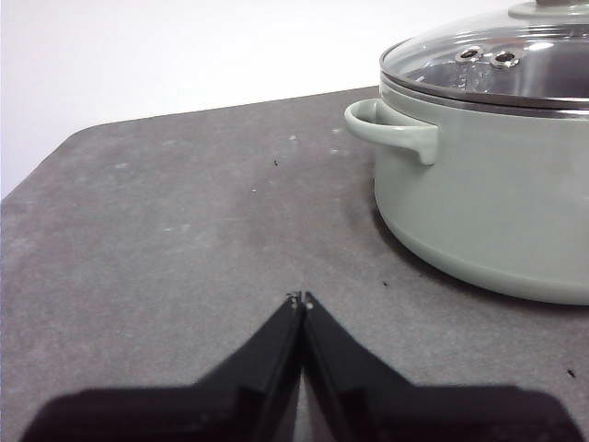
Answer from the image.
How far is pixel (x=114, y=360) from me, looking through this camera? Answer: around 27.6 centimeters
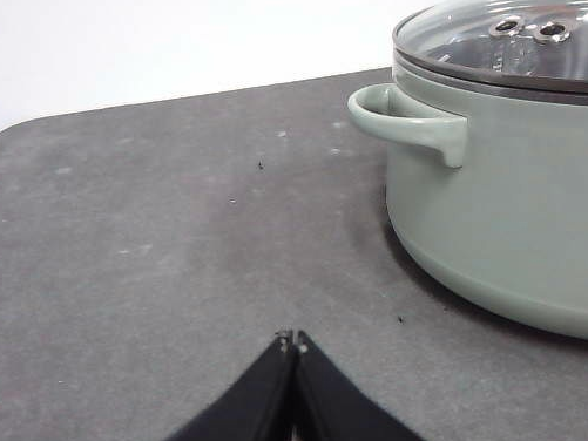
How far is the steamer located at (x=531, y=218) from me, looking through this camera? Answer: around 23.8 centimeters
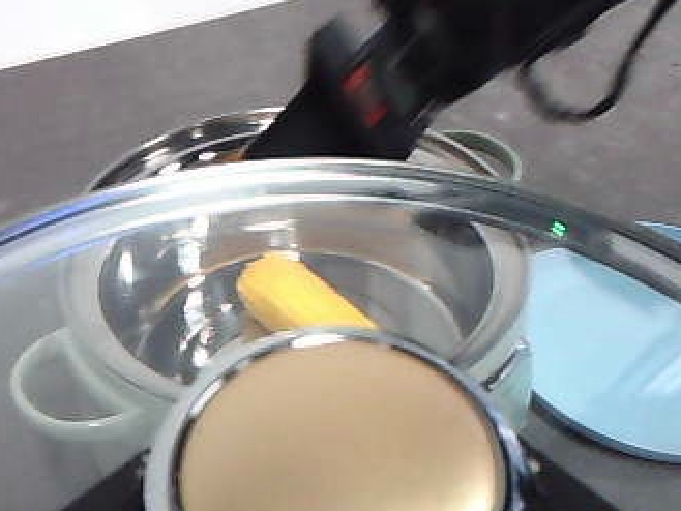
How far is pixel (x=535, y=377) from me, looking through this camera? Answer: around 56.7 centimeters
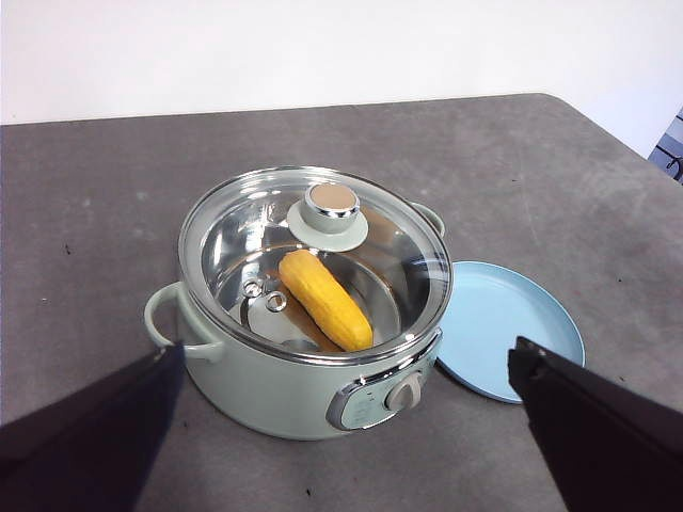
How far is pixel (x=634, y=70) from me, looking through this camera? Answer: around 127.0 centimeters
